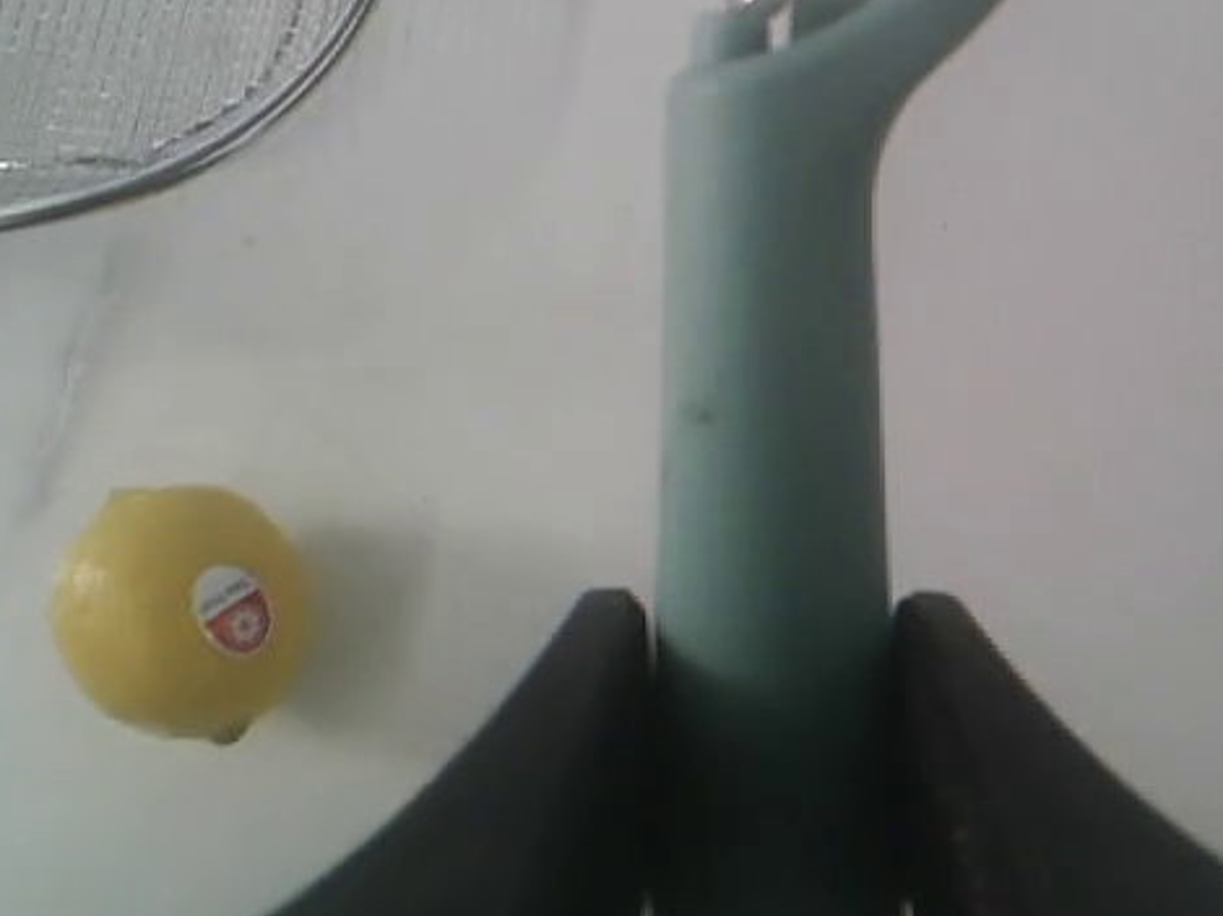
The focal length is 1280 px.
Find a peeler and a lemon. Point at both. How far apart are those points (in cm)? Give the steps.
Peeler: at (774, 412), depth ≈ 10.6 cm
Lemon: at (178, 607), depth ≈ 30.6 cm
Gap in the image plane ≈ 14.9 cm
Depth gap = 30.6 - 10.6 = 20.0 cm
Total distance = sqrt(gap in the image plane^2 + depth gap^2) = sqrt(14.9^2 + 20.0^2) = 24.9 cm
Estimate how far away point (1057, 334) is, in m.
0.38
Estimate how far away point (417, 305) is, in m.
0.38
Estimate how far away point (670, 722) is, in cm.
10.9
